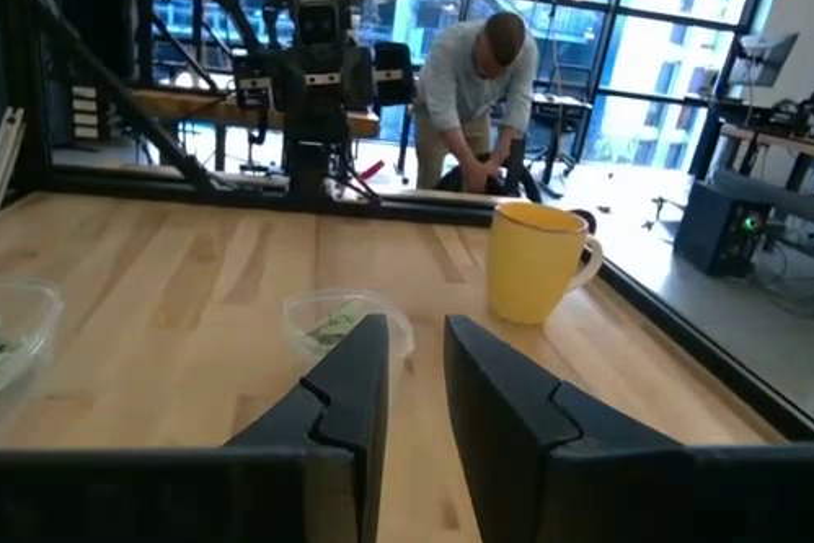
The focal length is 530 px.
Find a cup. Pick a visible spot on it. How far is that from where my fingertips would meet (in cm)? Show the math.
Where the fingertips would meet: pixel (426, 345), depth ≈ 10.9 cm
Cup: pixel (537, 233), depth ≈ 47.4 cm
Ahead = object depth - fingertip depth = 47.4 - 10.9 = 36.5 cm
Right of the fingertips ≈ 13.4 cm
Down from the fingertips ≈ -3.7 cm
Total distance = √(ahead² + right² + down²) = √(36.5² + 13.4² + (-3.7)²) = 39.1 cm
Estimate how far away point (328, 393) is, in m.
0.07
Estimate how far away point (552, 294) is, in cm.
49.7
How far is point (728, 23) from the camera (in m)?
4.41
